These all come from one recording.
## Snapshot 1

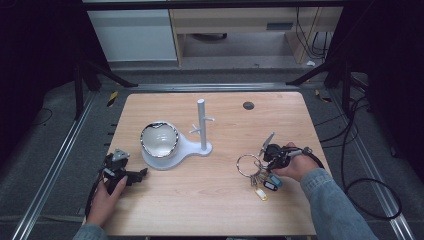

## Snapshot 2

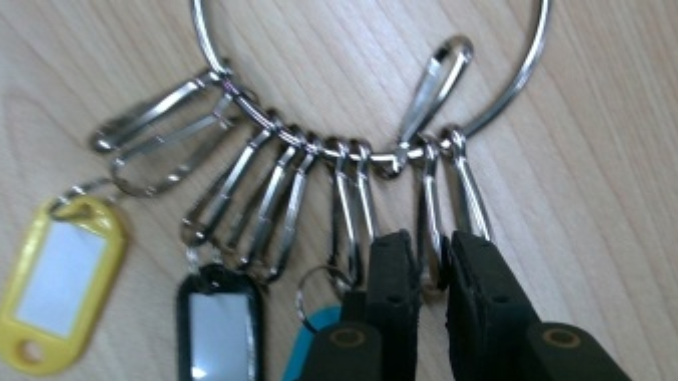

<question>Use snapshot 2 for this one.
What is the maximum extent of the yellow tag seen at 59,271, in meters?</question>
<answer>I make the yellow tag seen at 59,271 about 0.047 m.</answer>
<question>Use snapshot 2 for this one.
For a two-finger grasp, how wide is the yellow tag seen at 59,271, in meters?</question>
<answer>I'd say 0.022 m.</answer>
